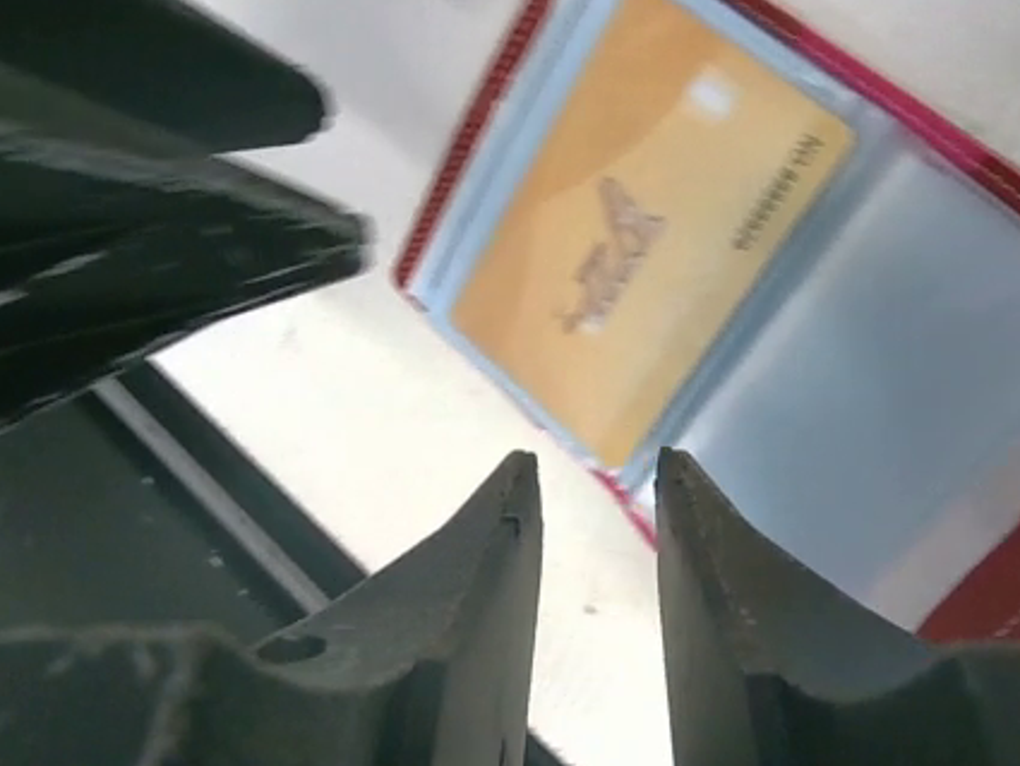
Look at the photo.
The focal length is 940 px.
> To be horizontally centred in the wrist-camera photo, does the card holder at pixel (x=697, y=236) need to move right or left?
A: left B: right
A
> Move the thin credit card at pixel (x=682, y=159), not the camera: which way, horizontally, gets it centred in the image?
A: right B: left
B
